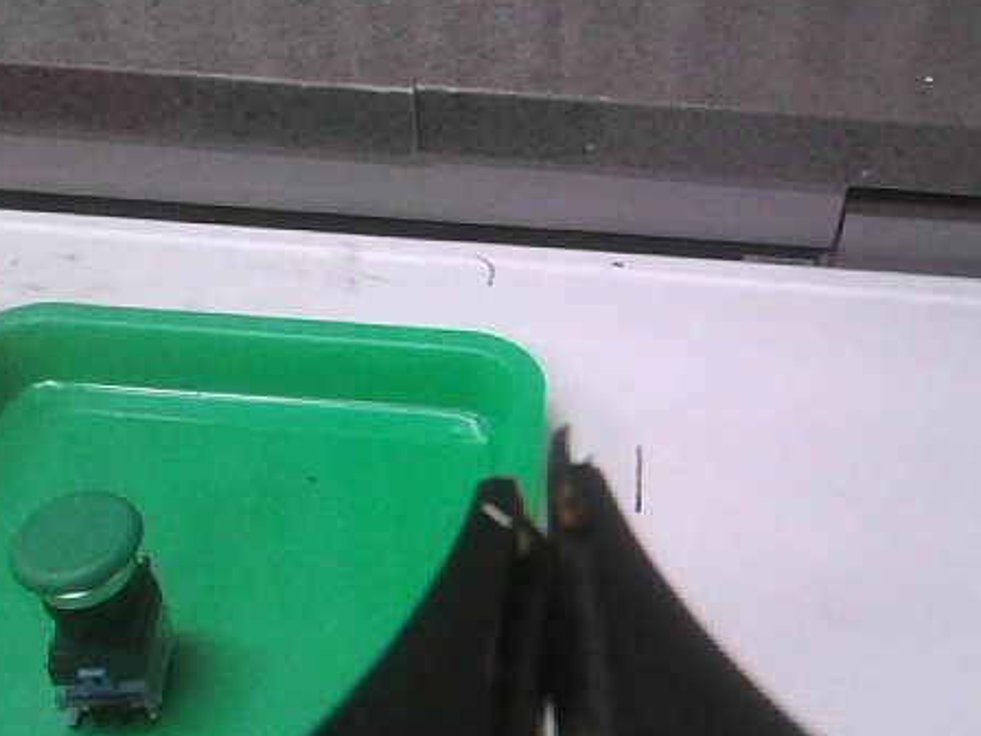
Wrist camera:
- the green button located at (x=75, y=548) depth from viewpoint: 12.6 in.
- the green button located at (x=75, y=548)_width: 1.4 in.
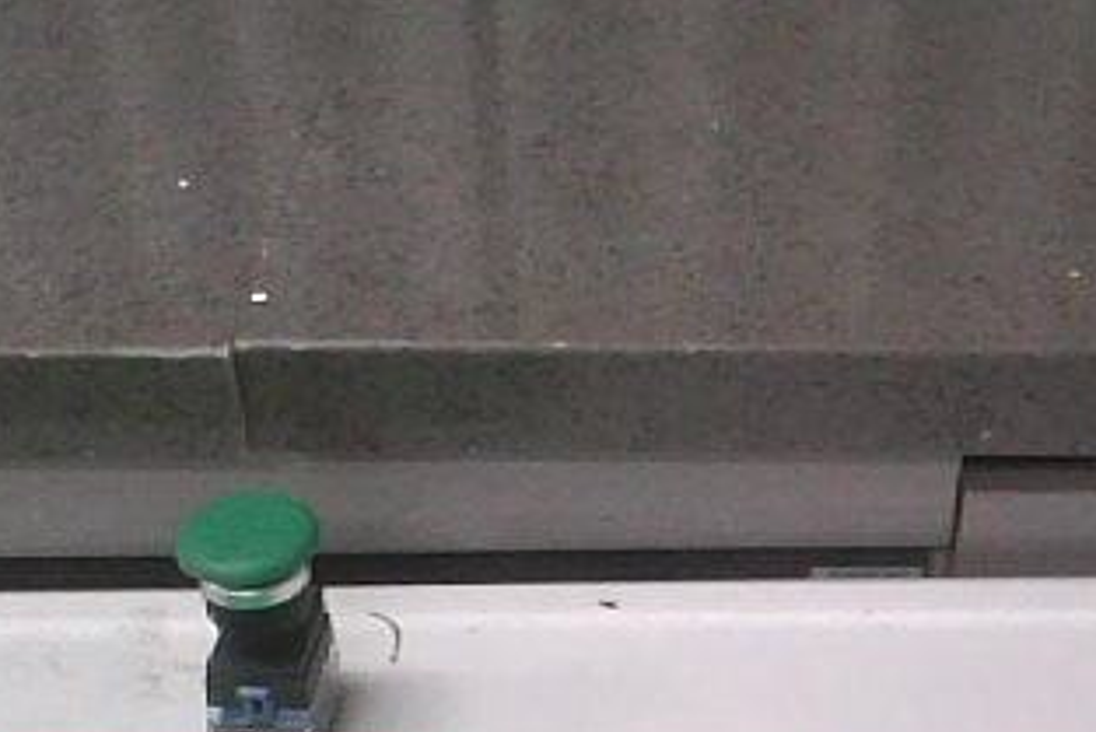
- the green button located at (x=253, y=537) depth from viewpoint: 18.6 in.
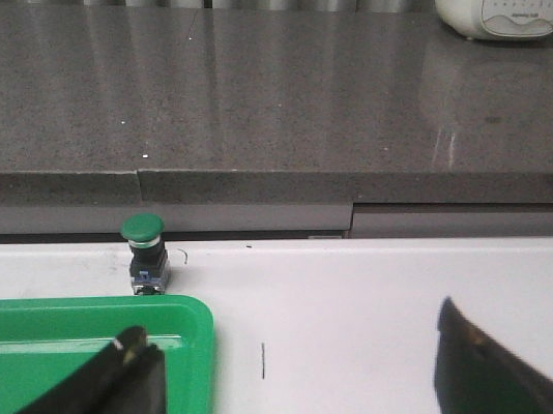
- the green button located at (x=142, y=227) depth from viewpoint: 18.6 in.
